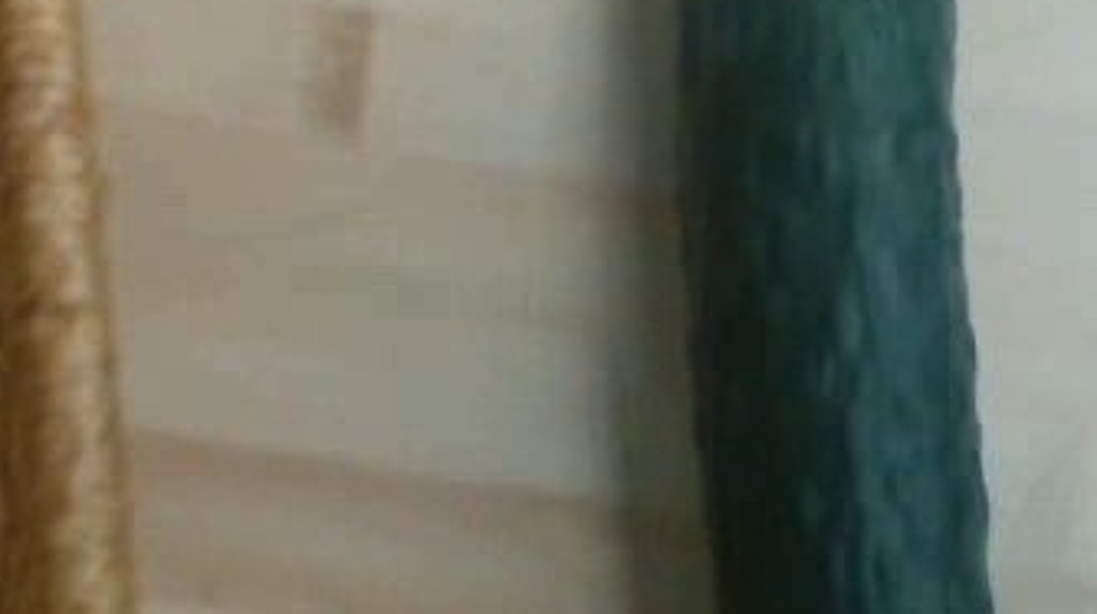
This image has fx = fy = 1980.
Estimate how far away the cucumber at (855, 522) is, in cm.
25.8
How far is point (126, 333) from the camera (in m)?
0.283
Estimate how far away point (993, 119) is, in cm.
29.3
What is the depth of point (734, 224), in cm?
26.6
